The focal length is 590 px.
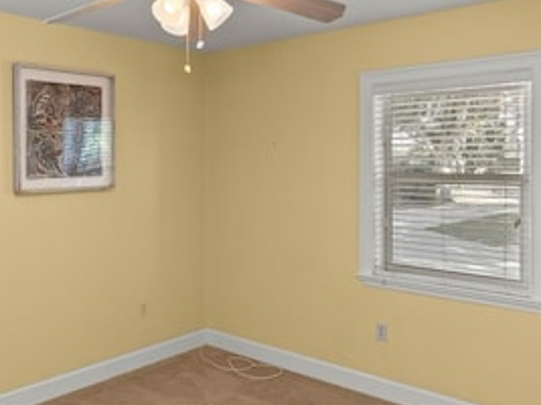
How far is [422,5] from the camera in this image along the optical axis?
140 inches

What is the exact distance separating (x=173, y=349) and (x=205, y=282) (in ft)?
2.03

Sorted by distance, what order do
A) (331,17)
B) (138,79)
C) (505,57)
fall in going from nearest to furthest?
(331,17) → (505,57) → (138,79)

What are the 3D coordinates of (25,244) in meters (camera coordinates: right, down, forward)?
(-1.54, 0.26, 3.50)

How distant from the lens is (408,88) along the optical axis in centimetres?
385

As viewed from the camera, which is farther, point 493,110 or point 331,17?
point 493,110

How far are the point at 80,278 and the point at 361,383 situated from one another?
2.00m

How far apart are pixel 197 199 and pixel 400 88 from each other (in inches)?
71.2

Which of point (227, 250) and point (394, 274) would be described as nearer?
point (394, 274)

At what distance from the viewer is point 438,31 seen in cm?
372

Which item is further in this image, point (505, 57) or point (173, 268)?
point (173, 268)

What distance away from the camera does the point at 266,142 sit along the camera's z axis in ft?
14.7

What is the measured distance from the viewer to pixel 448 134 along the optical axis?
3.77m

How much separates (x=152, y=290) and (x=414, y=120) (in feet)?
7.20

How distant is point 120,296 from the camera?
13.6 ft

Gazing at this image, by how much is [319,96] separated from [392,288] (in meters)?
1.37

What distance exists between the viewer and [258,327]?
15.1 ft

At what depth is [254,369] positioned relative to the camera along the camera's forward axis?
4.41 m

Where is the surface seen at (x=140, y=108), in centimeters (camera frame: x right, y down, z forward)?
(-96, -69, 422)

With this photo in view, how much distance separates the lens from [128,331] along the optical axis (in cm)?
422

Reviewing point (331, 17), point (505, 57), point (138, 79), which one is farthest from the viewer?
point (138, 79)

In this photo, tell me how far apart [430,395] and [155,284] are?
6.53 feet

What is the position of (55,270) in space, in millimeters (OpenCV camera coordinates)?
(-1412, 447, 3694)
